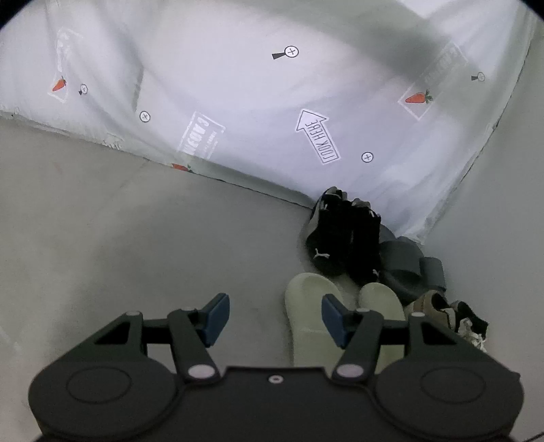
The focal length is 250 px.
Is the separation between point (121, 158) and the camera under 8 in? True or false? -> False.
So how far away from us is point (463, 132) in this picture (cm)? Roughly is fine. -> Approx. 45 cm.
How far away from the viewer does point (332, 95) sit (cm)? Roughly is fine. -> Approx. 44 cm.
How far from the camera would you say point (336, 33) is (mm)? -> Approx. 358 mm.
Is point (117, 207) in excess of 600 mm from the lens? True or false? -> False.
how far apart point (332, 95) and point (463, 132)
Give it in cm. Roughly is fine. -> Approx. 34 cm.
